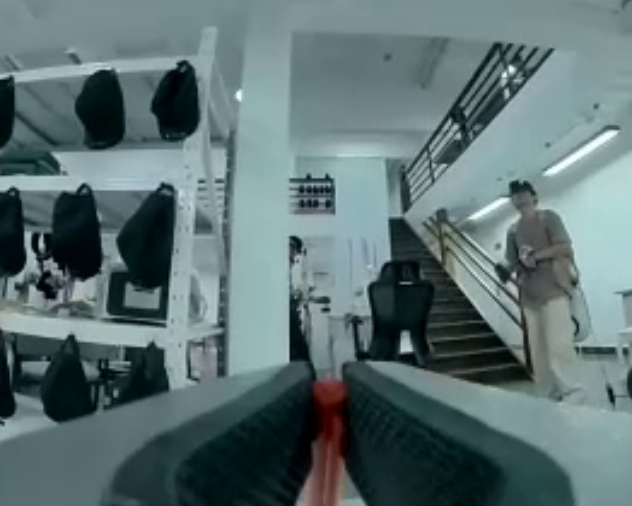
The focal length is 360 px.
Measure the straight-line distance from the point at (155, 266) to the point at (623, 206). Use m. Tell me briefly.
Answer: ~4.34m
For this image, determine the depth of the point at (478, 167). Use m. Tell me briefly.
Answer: 4.31m from the camera.
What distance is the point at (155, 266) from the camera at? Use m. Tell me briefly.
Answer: Somewhere near 0.90m.
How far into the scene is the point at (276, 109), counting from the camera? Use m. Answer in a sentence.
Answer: It's roughly 1.58m from the lens.
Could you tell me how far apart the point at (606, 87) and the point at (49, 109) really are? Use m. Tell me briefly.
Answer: Looks like 4.22m.
